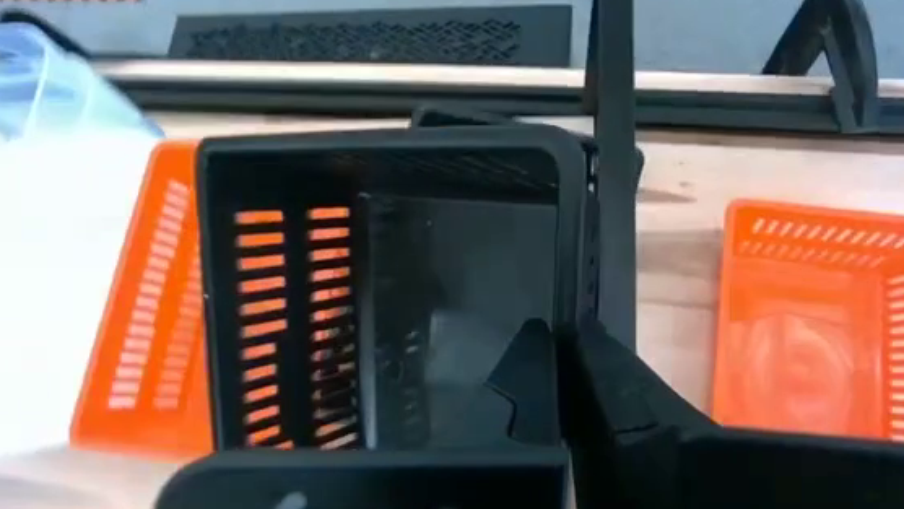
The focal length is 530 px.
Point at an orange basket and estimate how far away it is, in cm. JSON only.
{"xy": [140, 413], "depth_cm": 27.9}
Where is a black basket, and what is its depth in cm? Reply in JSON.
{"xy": [400, 239], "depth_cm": 16.1}
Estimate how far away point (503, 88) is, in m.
0.356
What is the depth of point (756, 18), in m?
1.205
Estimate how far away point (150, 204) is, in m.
0.279
